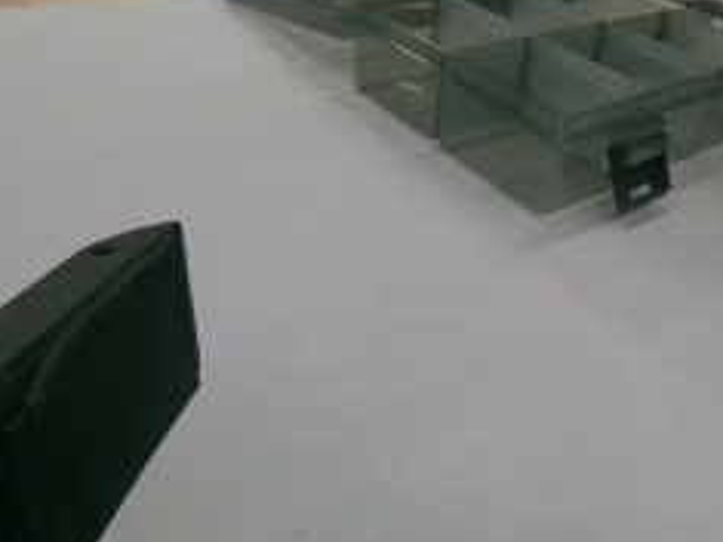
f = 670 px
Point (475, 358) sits one hundred eighty-four millimetres from the camera.
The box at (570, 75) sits two hundred fifty-seven millimetres from the camera.
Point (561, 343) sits one hundred eighty-eight millimetres from the camera.
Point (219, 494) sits one hundred fifty-one millimetres from the camera.
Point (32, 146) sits two hundred sixty-two millimetres from the camera.
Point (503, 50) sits two hundred sixty-three millimetres from the camera.
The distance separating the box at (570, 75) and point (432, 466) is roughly one hundred seventy-three millimetres.
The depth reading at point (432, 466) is one hundred fifty-seven millimetres.
